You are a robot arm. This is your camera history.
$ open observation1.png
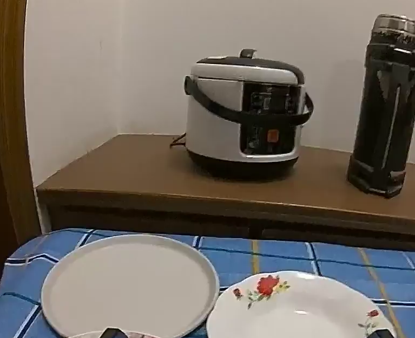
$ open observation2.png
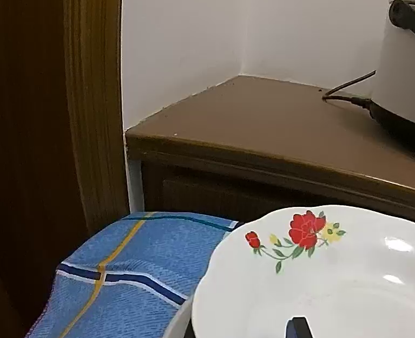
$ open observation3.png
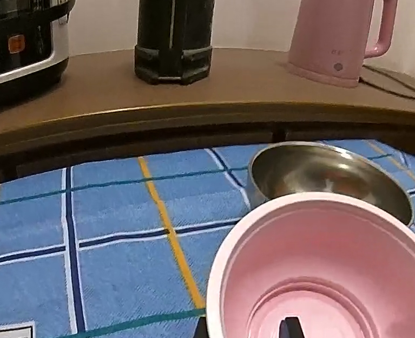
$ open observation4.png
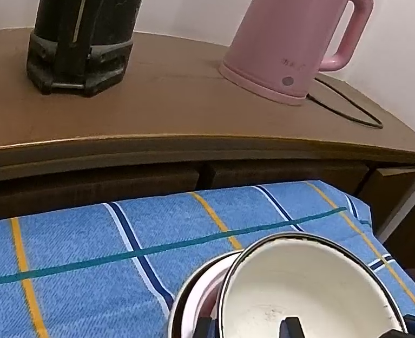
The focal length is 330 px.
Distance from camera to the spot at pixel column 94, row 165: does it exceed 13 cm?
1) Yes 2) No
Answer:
1
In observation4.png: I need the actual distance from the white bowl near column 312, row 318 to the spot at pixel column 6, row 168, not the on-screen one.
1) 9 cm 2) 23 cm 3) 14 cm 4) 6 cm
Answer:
2
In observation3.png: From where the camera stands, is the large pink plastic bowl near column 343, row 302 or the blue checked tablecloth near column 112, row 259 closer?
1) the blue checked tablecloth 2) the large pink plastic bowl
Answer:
2
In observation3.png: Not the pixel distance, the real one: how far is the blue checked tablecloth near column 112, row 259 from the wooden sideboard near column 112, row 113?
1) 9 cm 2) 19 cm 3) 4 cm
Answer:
2
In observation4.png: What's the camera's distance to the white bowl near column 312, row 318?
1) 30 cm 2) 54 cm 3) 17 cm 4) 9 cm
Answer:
3
